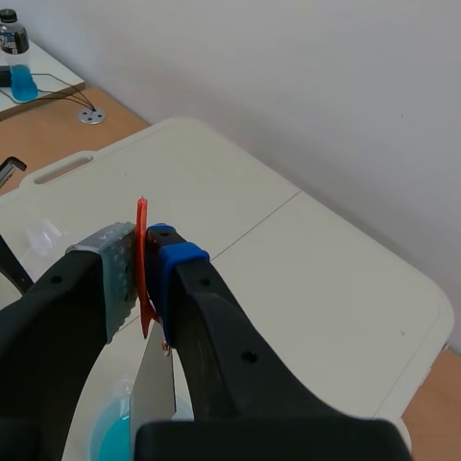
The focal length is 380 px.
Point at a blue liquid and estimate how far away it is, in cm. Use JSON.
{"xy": [24, 90], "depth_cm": 103.7}
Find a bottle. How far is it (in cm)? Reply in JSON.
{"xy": [12, 33], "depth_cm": 90.5}
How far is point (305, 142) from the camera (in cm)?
72.0
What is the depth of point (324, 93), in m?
0.645
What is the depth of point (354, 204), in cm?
71.1
